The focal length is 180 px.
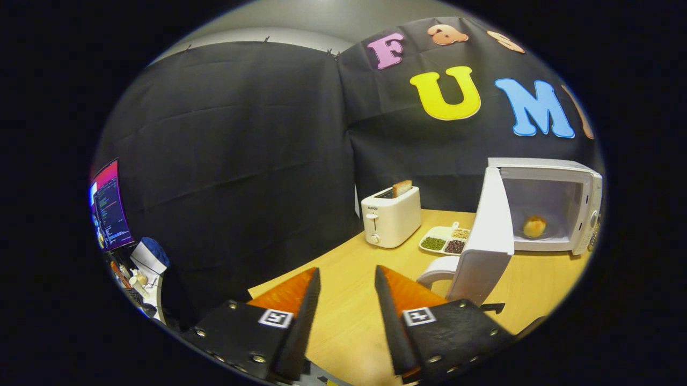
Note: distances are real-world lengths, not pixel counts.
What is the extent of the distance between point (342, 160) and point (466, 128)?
2.126ft

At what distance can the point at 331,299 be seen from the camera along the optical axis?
318 millimetres

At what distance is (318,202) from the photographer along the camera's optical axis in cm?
85.6

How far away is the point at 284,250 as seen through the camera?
0.759m

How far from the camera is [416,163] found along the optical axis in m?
0.753

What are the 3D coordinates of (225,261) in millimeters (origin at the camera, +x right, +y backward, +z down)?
(-529, -573, 302)

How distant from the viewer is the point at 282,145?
0.706 m

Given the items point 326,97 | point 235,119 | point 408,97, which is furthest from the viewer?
point 326,97

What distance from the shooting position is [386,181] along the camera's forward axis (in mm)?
897

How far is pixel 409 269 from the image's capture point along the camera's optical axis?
0.377 metres

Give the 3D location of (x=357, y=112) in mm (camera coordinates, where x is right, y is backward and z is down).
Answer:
(49, -880, -565)

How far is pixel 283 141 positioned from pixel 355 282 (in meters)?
0.691

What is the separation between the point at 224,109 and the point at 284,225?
2.175 feet

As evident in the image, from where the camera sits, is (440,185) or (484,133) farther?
(440,185)

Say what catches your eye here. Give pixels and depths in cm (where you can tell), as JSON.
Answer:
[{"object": "food", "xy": [534, 225]}, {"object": "wooden table", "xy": [343, 321], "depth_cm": 24.8}, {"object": "open microwave door", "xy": [483, 241]}]

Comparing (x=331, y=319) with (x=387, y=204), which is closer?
(x=331, y=319)

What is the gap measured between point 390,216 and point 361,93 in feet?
2.697

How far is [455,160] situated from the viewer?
621 mm
